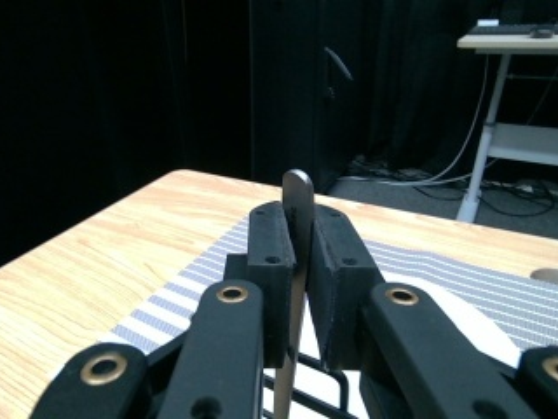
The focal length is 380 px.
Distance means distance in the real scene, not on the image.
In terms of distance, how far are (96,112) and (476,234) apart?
121.5cm

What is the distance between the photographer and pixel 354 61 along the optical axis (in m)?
1.777

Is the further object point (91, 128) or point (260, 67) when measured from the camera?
point (260, 67)

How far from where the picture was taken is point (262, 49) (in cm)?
134.4

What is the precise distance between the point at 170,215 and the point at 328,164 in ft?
4.286

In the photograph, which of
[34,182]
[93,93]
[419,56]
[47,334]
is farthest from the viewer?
[419,56]

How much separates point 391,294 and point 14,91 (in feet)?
4.079

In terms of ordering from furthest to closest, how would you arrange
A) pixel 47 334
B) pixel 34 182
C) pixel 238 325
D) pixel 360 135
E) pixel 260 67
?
pixel 360 135 → pixel 260 67 → pixel 34 182 → pixel 47 334 → pixel 238 325

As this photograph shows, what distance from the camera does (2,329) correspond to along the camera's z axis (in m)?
0.342

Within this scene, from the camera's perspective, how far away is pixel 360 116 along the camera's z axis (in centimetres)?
202.8

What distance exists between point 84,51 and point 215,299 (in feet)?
4.443

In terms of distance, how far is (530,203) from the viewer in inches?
68.17

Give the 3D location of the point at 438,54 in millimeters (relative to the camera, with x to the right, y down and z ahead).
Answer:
(736, -714, 1776)

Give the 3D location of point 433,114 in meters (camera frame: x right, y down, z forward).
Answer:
(0.756, -0.467, 1.891)

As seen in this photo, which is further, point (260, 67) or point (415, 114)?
point (415, 114)

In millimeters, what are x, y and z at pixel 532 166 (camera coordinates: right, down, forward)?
(1201, -203, 1839)

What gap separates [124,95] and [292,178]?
1.411m

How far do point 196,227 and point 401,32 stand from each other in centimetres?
176.7

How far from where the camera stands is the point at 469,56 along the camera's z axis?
1711mm

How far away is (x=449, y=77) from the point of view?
5.869 ft

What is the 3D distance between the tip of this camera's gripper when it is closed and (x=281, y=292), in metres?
0.037

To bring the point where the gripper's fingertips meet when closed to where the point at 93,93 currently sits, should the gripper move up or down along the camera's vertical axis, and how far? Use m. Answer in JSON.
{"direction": "up", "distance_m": 0.390}

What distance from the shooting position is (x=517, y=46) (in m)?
1.134

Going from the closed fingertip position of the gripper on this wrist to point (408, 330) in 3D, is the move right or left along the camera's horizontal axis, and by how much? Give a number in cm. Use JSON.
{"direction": "right", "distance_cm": 1.7}

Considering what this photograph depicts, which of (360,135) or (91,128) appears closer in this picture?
(91,128)

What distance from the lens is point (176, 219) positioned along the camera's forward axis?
1.669 ft

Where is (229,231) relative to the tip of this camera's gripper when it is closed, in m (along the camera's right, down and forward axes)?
(-0.067, 0.021, 0.364)
